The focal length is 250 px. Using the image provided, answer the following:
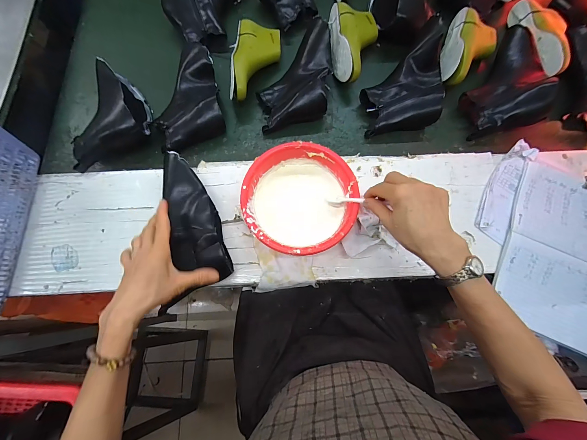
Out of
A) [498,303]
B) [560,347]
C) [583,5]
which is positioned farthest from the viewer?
[583,5]

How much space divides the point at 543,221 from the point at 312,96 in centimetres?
50.3

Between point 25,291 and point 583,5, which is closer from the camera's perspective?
point 25,291

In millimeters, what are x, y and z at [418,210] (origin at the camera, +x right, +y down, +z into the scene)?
(152, -12, 305)

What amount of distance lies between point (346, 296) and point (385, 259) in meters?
0.111

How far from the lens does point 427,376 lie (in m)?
0.443

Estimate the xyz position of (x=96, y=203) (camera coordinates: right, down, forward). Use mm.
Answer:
(-385, -33, 491)

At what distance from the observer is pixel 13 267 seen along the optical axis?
45.3cm

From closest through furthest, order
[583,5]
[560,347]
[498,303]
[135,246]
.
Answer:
[498,303], [135,246], [560,347], [583,5]

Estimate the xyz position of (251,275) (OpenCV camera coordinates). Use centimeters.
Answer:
(-7.7, 10.1, 45.7)

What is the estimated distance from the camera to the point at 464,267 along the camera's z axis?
0.294m

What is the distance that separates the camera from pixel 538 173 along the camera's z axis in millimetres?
496

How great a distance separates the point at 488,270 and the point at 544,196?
0.609 feet

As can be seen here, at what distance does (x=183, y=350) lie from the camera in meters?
1.117

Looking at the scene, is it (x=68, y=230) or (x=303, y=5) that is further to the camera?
(x=303, y=5)

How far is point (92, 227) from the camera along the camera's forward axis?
480mm

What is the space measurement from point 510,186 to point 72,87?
101.0 cm

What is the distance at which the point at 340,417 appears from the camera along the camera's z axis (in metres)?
0.242

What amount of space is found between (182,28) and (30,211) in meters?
0.524

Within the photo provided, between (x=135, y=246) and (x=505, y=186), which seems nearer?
(x=135, y=246)

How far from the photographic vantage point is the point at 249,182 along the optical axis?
42.7 centimetres

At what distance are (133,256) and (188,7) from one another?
2.005 feet

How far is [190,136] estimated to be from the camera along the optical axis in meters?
0.540
